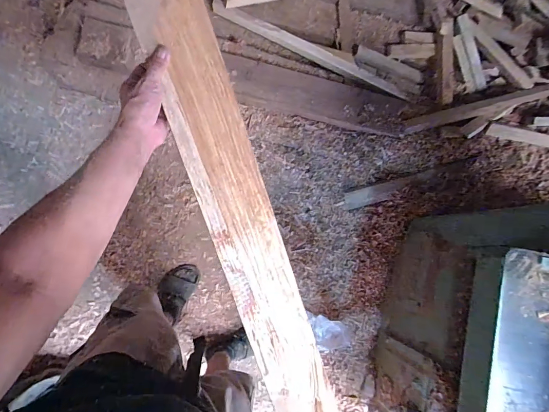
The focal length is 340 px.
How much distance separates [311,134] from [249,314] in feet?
2.96

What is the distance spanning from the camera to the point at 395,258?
132.0 cm

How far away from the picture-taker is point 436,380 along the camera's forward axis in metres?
1.00

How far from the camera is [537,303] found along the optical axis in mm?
667

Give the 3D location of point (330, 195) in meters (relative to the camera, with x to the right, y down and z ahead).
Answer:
(0.223, -0.042, 1.367)

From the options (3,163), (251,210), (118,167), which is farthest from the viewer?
(3,163)

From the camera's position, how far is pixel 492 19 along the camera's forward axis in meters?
1.35

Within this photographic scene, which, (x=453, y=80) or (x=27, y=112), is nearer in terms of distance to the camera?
(x=27, y=112)

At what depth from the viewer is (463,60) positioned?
53.99 inches

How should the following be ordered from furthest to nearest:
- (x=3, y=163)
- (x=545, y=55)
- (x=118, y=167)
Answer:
(x=545, y=55) → (x=3, y=163) → (x=118, y=167)

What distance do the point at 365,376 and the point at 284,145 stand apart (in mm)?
940

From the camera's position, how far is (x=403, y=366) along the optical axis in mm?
1156

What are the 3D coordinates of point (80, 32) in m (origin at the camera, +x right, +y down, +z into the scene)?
(-0.682, -0.610, 1.150)

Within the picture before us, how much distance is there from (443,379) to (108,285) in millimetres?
1130

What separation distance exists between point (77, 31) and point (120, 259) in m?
0.83

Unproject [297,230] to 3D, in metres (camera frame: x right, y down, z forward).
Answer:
(0.089, 0.099, 1.349)

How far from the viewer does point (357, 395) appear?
4.323 ft

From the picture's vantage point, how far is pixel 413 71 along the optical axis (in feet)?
4.58

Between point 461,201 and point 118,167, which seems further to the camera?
point 461,201

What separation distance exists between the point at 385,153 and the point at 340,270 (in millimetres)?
492

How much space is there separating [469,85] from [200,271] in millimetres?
1283

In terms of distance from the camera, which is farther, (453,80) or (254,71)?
(453,80)

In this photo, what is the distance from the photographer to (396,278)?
51.39 inches
